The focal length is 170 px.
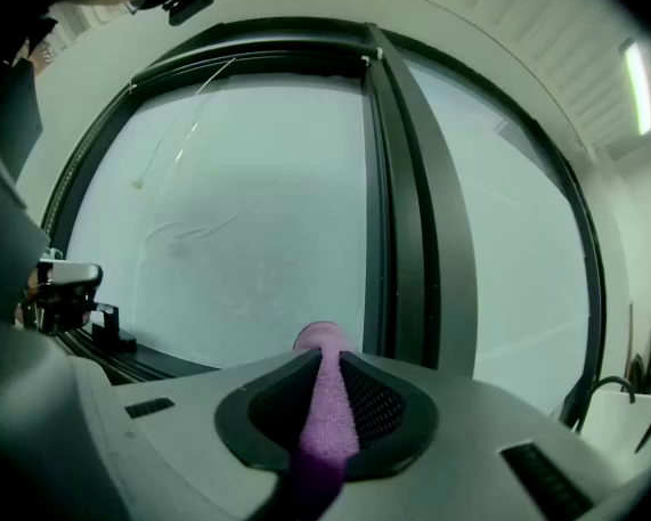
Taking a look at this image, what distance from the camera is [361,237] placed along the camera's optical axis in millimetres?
229

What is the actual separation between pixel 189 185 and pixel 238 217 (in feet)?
0.421

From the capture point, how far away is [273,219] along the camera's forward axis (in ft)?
0.765

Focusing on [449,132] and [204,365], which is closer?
[204,365]

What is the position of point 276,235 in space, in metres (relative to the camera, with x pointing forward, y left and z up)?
(0.228, 0.066, 0.034)

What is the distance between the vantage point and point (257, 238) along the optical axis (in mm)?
227

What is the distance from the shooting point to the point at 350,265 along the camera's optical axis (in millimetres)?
221

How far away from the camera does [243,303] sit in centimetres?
21.0

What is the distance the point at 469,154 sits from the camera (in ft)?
0.903

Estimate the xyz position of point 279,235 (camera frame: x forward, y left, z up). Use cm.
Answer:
(22.8, 6.2, 3.4)

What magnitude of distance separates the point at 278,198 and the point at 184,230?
0.159 meters

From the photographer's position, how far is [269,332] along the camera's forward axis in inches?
7.99

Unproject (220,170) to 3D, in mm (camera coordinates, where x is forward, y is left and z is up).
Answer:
(250, 177, 151)

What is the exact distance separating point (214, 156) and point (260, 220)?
170 millimetres

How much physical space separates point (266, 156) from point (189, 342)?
305 mm

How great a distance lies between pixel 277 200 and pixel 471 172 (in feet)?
1.245

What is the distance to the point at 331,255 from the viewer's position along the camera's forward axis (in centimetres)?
22.4

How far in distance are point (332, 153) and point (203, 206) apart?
22.2cm

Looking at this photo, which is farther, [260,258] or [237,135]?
[237,135]

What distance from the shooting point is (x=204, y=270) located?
21.7cm

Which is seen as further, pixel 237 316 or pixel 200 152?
pixel 200 152
